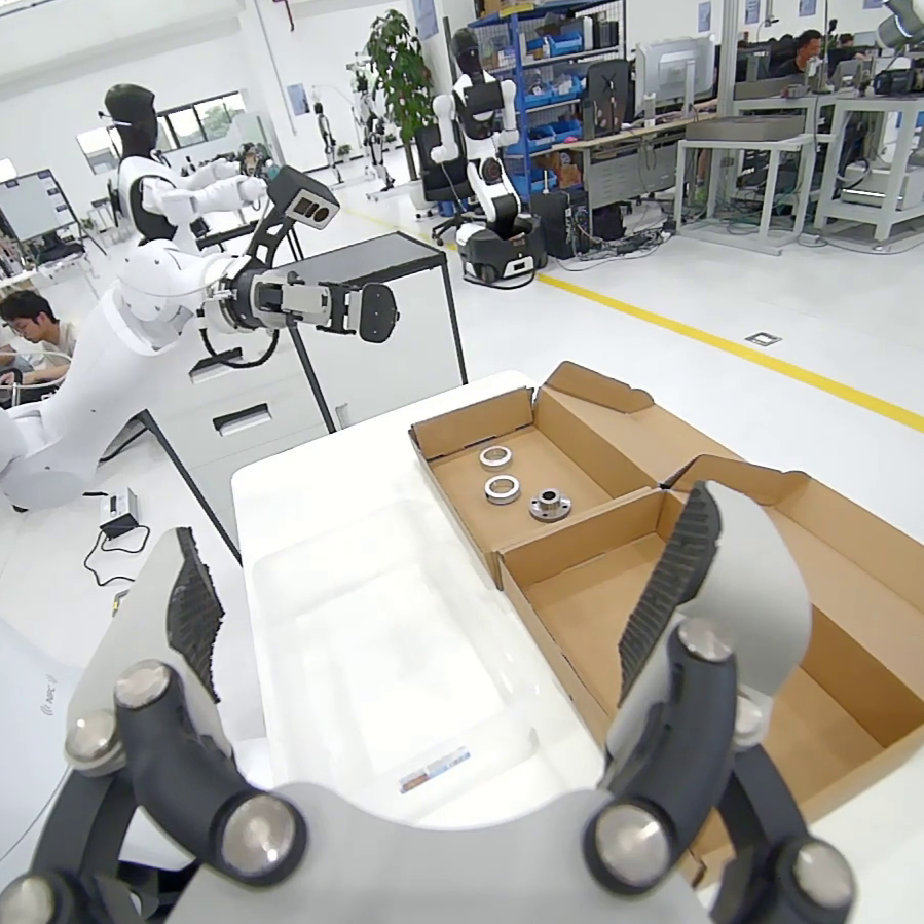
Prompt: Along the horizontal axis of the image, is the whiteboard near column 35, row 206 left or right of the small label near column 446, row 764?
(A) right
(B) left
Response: B

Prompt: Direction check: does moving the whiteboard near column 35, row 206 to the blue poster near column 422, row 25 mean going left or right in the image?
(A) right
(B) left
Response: A

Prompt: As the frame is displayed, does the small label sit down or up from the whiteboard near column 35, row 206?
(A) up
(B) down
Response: B

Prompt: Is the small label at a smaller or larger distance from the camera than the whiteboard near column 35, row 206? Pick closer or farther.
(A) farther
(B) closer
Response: B

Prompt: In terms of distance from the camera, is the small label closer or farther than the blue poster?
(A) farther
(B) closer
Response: B

